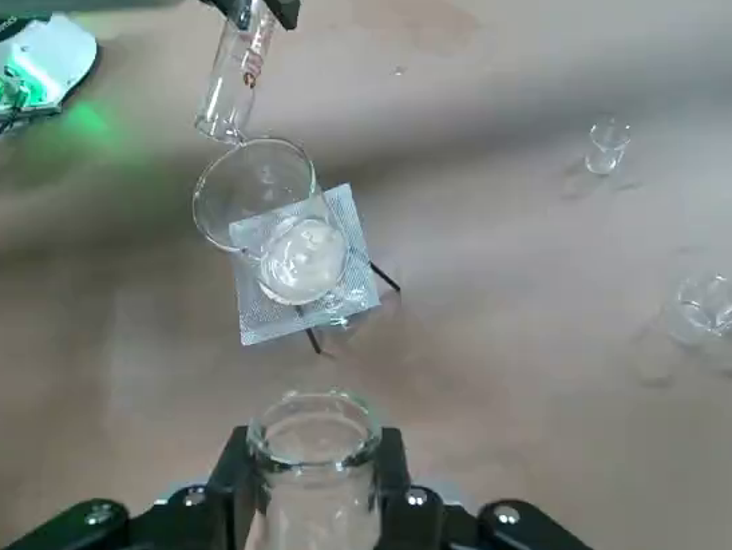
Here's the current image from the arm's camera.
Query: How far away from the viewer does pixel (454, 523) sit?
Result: 11.0 cm
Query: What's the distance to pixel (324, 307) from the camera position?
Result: 44.3 cm
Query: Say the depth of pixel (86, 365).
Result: 63.1 cm
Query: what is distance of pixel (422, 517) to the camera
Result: 10.1 cm
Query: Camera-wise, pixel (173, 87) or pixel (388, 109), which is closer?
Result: Pixel (388, 109)
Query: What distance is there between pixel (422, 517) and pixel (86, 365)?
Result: 64.3 cm
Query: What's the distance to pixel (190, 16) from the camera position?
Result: 83.1 cm
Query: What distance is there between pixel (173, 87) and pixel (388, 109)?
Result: 35.0 cm
